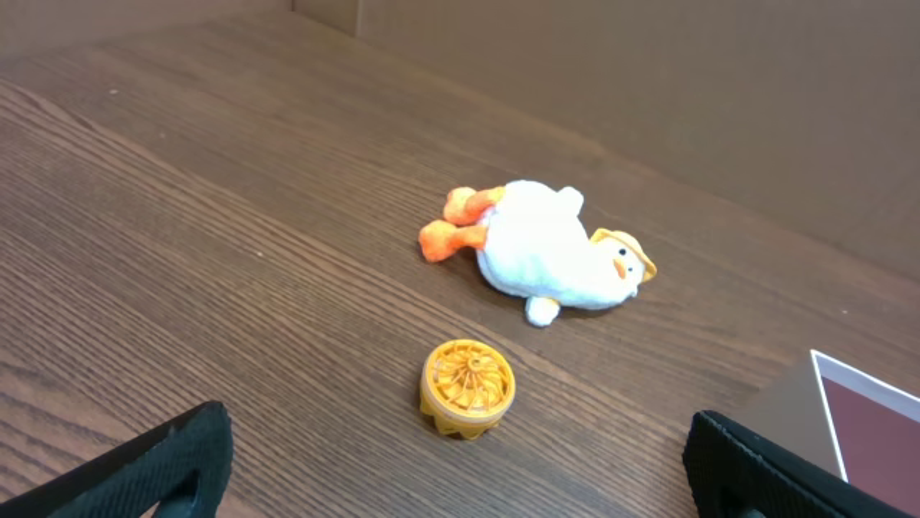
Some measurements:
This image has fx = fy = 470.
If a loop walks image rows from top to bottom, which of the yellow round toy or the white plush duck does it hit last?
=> The yellow round toy.
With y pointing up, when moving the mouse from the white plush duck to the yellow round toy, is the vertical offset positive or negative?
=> Negative.
